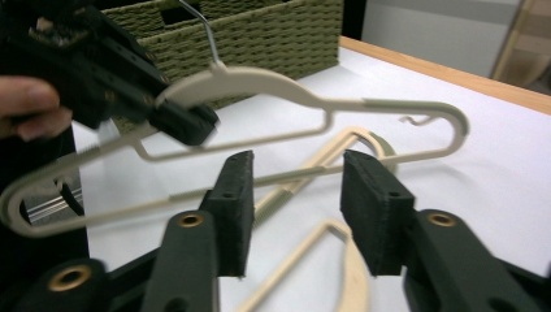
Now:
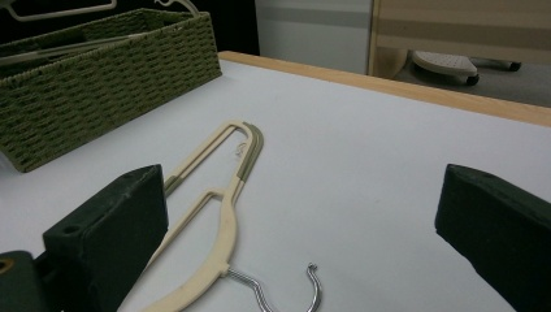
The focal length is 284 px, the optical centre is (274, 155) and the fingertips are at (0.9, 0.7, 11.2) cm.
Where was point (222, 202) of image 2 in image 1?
[347, 245]
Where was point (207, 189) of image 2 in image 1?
[326, 218]
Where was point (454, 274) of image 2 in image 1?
out of view
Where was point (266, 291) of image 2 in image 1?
out of view
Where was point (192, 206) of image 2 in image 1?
[306, 239]
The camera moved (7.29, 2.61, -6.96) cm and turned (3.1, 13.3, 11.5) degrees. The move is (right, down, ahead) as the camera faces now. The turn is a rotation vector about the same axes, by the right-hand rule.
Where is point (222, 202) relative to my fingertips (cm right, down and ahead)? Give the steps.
Match in image 1: (347, 245)
Lens distortion: small
Without the rotation = (347, 245) rotated by (-3.1, -13.3, -11.5) degrees = (298, 249)
Parallax in x = 298 - 222 = 76 px
Pixels from centre = 298 - 274 = 24 px
Depth = (focal length * move right - pixels from centre * move ahead) / parallax = (284 * 7.29 - 24 * (-6.96)) / 76 = (2070.36 - (-167.04)) / 76 = 2237.4 / 76 = 29.4 cm
Right of the camera = (x - centre x) * depth / focal length = (222 - 274) * 29.4 / 284 = -5.4 cm
Down from the camera = (y - centre y) * depth / focal length = (202 - 155) * 29.4 / 284 = 4.9 cm
From the fingertips = (right, down, depth) - fingertips = (-5.4, 4.9, 29.4) - (0.9, 0.7, 11.2) = (-6.3, 4.2, 18.2) cm
If I closed now, would that point be between the fingertips? no
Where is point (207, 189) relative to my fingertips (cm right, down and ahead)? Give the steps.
Match in image 1: (326, 218)
Lens distortion: small
Without the rotation = (326, 218) rotated by (-3.1, -13.3, -11.5) degrees = (273, 228)
Parallax in x = 273 - 207 = 66 px
Pixels from centre = 273 - 274 = -1 px
Depth = (focal length * move right - pixels from centre * move ahead) / parallax = (284 * 7.29 - (-1) * (-6.96)) / 66 = (2070.36 - 6.96) / 66 = 2063.4 / 66 = 31.3 cm
Right of the camera = (x - centre x) * depth / focal length = (207 - 274) * 31.3 / 284 = -7.4 cm
Down from the camera = (y - centre y) * depth / focal length = (189 - 155) * 31.3 / 284 = 3.7 cm
From the fingertips = (right, down, depth) - fingertips = (-7.4, 3.7, 31.3) - (0.9, 0.7, 11.2) = (-8.3, 3.0, 20.1) cm
If I closed now, would that point be between the fingertips? no
